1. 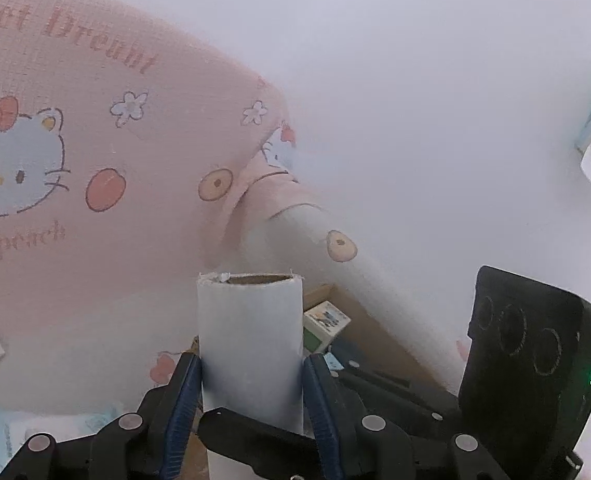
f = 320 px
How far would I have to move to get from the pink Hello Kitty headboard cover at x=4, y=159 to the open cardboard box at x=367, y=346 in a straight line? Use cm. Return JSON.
{"result_cm": 54.9}
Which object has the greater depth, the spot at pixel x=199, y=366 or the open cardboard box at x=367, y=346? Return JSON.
{"result": "open cardboard box at x=367, y=346"}
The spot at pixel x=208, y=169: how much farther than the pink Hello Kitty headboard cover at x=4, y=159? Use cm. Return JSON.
{"result_cm": 28.2}
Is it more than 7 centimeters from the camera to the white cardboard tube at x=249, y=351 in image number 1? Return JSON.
{"result": true}
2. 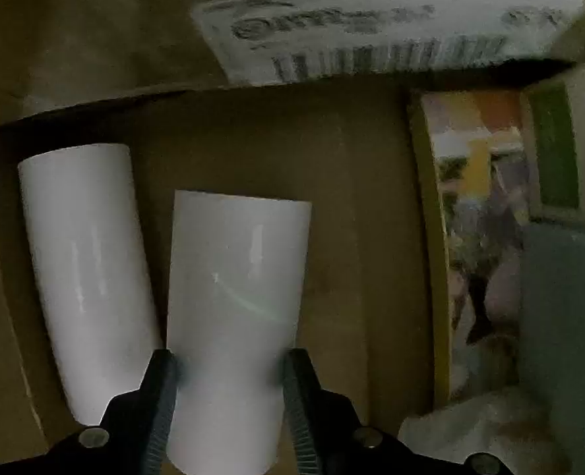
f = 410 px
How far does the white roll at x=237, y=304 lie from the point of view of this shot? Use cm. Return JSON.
{"result_cm": 11.0}
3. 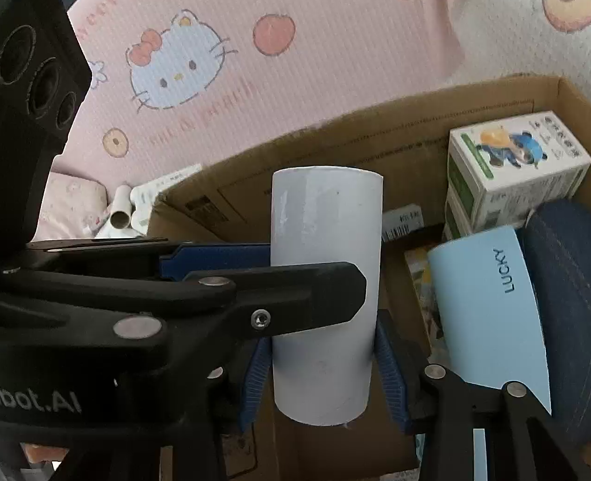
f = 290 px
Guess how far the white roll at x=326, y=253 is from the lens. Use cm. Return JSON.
{"result_cm": 10.0}
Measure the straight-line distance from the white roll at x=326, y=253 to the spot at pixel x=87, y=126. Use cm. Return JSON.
{"result_cm": 61.9}
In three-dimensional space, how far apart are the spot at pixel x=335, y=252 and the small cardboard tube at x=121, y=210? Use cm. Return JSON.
{"result_cm": 48.4}
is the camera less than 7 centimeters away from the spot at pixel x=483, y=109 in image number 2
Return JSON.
{"result": false}
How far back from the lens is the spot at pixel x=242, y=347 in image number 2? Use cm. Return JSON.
{"result_cm": 11.2}
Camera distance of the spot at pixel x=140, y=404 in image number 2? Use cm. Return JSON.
{"result_cm": 9.1}
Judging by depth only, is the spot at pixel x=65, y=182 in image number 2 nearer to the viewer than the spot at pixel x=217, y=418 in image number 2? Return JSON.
{"result": false}
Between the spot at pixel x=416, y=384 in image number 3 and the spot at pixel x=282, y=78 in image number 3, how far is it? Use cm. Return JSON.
{"result_cm": 44.8}
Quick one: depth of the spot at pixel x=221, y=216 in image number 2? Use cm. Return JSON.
{"result_cm": 10.4}
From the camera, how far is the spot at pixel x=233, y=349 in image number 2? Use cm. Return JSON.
{"result_cm": 11.2}
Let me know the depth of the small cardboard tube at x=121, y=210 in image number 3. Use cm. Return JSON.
{"result_cm": 45.0}
